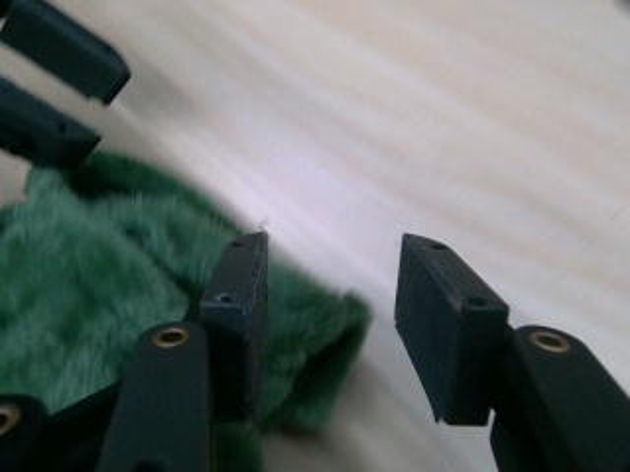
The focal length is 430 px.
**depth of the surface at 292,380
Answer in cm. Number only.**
11.5

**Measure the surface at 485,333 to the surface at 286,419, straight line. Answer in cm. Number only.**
8.2

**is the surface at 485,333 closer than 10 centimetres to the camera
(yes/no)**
yes

